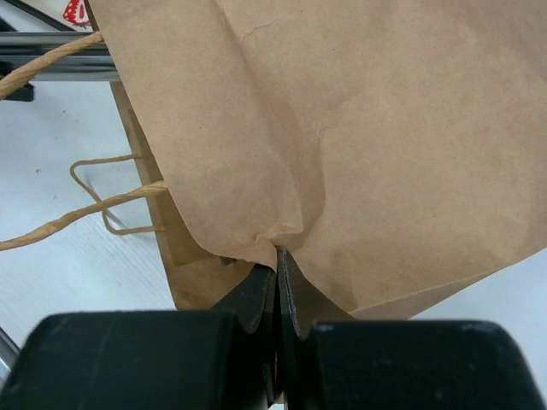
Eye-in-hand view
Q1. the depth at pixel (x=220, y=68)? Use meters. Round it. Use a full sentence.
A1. Pixel (x=220, y=68) is at a depth of 0.15 m.

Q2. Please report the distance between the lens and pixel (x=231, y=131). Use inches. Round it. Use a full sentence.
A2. Relative to the camera, pixel (x=231, y=131) sits at a depth of 6 in.

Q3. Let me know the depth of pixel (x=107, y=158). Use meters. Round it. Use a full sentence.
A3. From where the picture was taken, pixel (x=107, y=158) is about 0.32 m away.

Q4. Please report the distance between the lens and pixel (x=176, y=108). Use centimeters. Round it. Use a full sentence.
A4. The estimated depth of pixel (x=176, y=108) from the camera is 14 cm.

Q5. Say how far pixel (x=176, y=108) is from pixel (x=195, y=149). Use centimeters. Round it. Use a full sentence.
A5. The actual distance between pixel (x=176, y=108) and pixel (x=195, y=149) is close to 2 cm.

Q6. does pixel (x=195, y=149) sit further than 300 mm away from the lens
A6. nope

